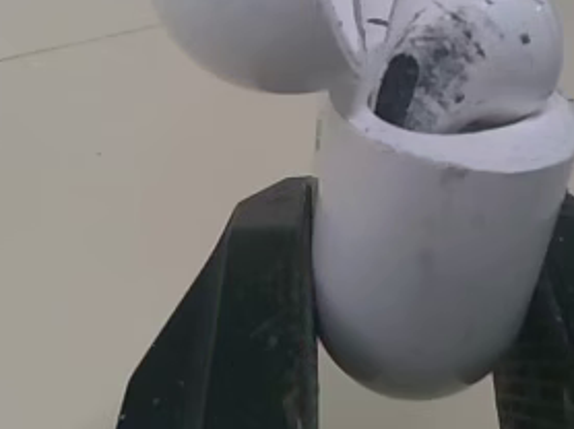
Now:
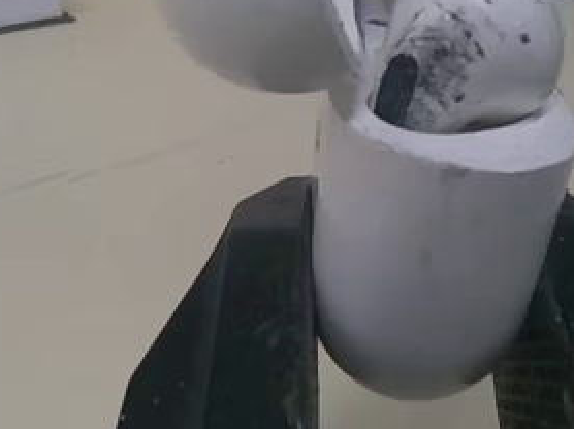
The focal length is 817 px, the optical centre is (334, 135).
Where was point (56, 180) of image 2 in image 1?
[130, 35]
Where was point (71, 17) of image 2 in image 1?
out of view
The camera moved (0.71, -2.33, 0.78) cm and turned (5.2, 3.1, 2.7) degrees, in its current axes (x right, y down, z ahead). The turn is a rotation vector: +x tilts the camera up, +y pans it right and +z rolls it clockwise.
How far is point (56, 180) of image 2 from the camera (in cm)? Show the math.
In image 1: (130, 35)
Lens distortion: small
Corrected for the turn = (130, 35) rotated by (-5.2, -3.1, -2.7) degrees = (81, 120)
Shift in y = 120 - 180 = -60 px
Pixels from centre = 120 - 135 = -15 px
Depth = (focal length · move down - pixels from centre · move ahead) / shift = (817 · (-2.33) - (-15) · 0.78) / (-60) = (-1903.61 - (-11.7)) / (-60) = -1891.91 / (-60) = 31.5 cm
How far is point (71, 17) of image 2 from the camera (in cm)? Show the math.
In image 1: out of view, so can't triangulate
Depth by eye ≈ 47.2 cm
